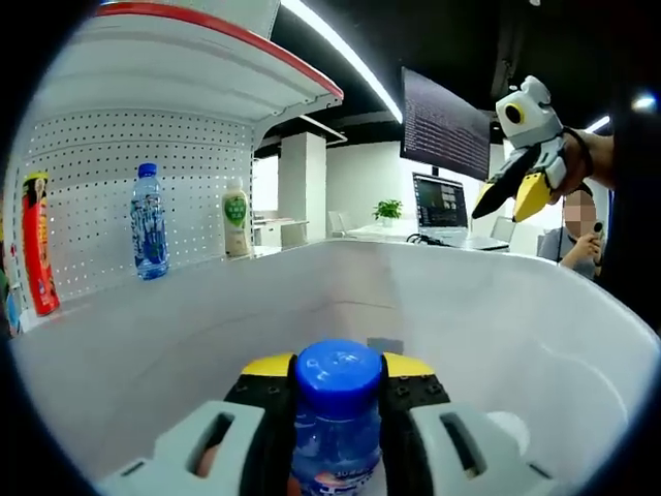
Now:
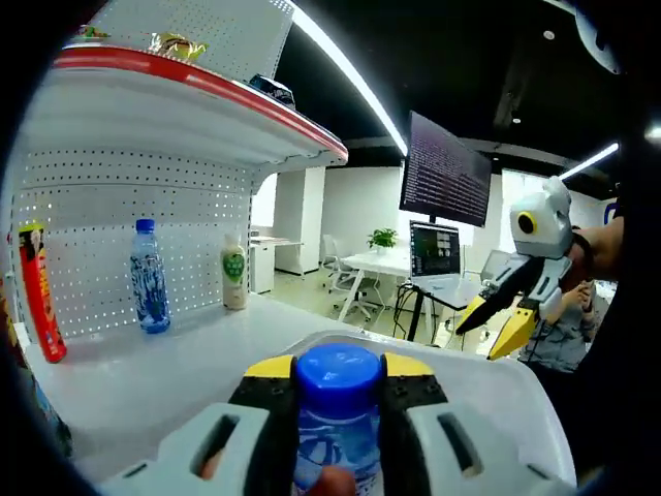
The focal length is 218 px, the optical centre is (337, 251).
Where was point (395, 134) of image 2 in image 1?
[392, 106]
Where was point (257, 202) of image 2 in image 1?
[259, 186]
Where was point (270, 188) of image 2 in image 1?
[271, 173]
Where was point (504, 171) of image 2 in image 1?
[505, 140]
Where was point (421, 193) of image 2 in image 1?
[421, 142]
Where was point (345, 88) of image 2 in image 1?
[339, 65]
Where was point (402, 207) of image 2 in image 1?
[403, 155]
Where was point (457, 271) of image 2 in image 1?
[464, 225]
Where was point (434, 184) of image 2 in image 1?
[433, 135]
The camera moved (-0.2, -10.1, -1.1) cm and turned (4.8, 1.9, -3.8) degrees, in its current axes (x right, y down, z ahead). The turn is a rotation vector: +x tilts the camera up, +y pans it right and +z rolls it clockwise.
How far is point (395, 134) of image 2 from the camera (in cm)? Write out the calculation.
In image 1: (392, 106)
Lens distortion: too large to triangulate
Estimated depth ~ 279.3 cm
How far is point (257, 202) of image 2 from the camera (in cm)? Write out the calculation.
In image 1: (259, 186)
Lens distortion: small
Corrected for the turn = (259, 186) rotated by (-4.8, -1.9, 3.8) degrees = (256, 200)
Parallax in y = 200 - 202 = -2 px, too small to triangulate
Estimated depth ~ 492.6 cm
